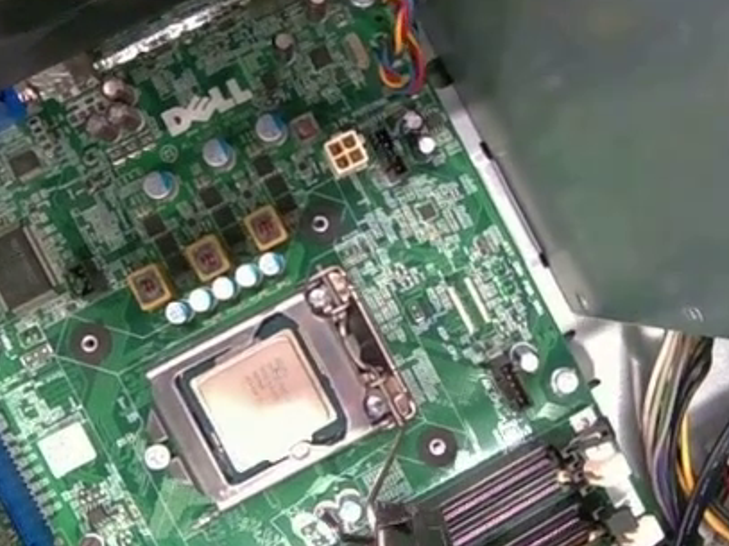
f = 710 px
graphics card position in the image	graphics card not found
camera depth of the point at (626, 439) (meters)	0.227
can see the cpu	yes
